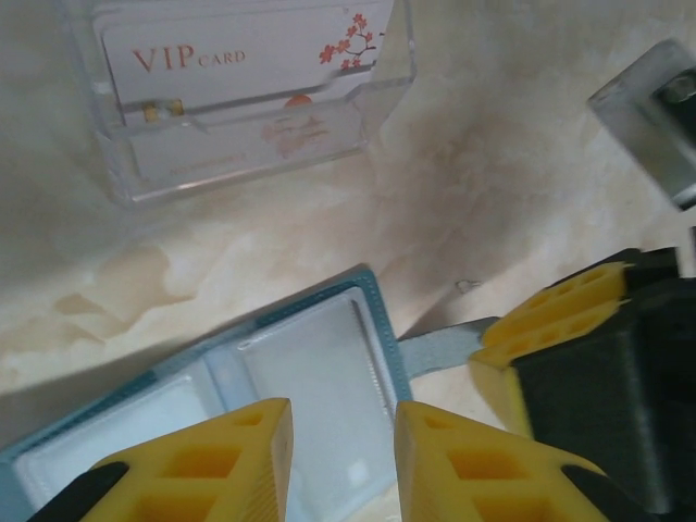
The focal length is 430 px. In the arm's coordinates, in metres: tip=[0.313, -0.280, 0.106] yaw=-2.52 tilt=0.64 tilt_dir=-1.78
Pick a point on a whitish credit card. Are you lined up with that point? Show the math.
Whitish credit card: at (245, 54)
Where the gripper would land if it went straight down: (243, 345)
Offset right in the image ≈ -0.008 m
Offset up in the image ≈ 0.095 m
Image right, in the arm's axes = (cos(yaw), sin(yaw)) = (cos(-2.52), sin(-2.52)) = (-0.813, -0.582)
Image up, in the arm's axes = (-sin(yaw), cos(yaw)) = (0.582, -0.813)
Move = offset right × image right + offset up × image up = -0.008 × (-0.813, -0.582) + 0.095 × (0.582, -0.813) = (0.062, -0.073) m
Goal = tip + move = (0.313, -0.280) + (0.062, -0.073) = (0.375, -0.353) m
Length of the move = √(0.062² + (-0.073)²) = 0.096 m
Lined up (within 0.02 m)? 0.096 ≥ 0.02, so no
